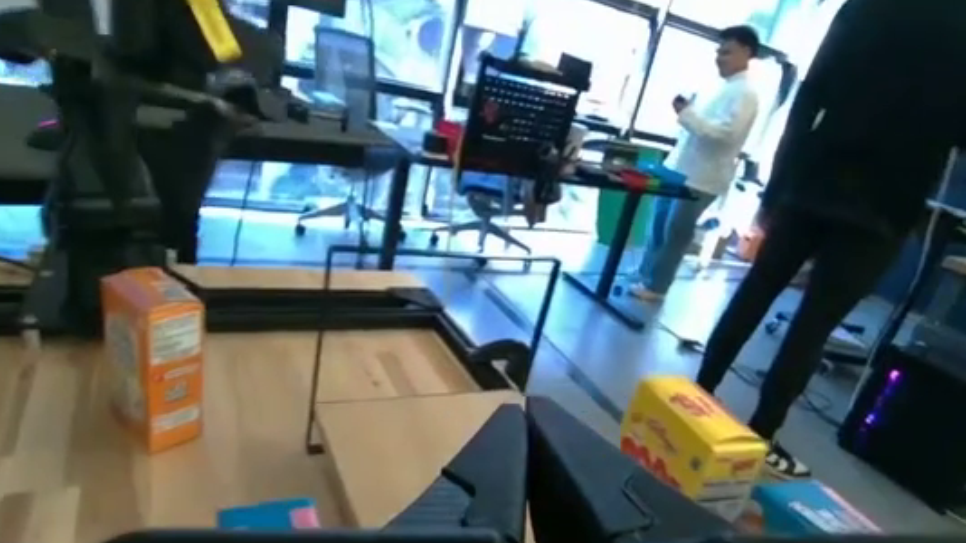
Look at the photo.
The actual length of the orange box @ 154,314 is close to 138 millimeters.
Looking through the camera, the yellow strip @ 217,19 is about 354 millimeters away.
For the orange box @ 154,314, the width is 70 millimeters.
Of the blue box @ 283,514 and the orange box @ 154,314, nearest the camera position is the blue box.
